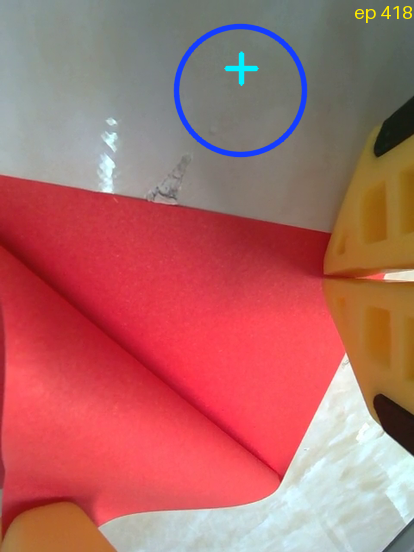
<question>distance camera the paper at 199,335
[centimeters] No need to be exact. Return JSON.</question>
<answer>{"value_cm": 9}</answer>
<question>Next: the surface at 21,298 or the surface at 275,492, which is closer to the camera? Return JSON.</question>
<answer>{"value": "surface at 21,298"}</answer>
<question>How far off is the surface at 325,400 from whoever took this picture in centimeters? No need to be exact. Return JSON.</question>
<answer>{"value_cm": 12}</answer>
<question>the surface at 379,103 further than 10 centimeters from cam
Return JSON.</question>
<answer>{"value": false}</answer>
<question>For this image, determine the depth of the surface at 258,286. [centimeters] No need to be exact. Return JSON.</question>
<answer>{"value_cm": 9}</answer>
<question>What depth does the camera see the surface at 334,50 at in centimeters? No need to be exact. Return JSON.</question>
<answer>{"value_cm": 6}</answer>
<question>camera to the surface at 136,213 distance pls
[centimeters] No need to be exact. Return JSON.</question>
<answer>{"value_cm": 7}</answer>
